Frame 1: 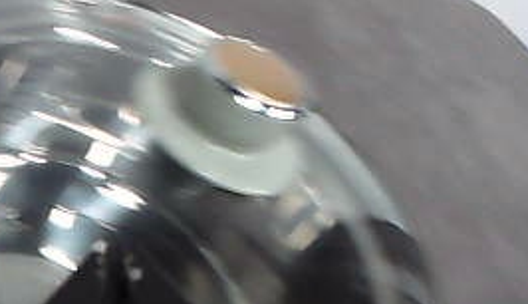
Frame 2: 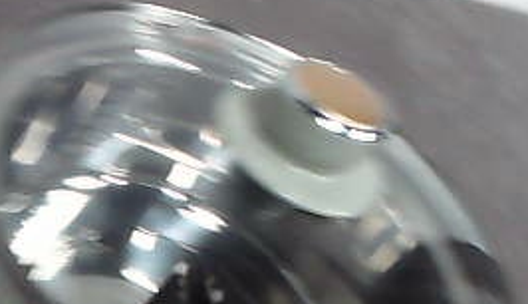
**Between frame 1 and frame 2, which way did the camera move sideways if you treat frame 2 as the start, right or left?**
right

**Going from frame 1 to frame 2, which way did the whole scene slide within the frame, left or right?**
right

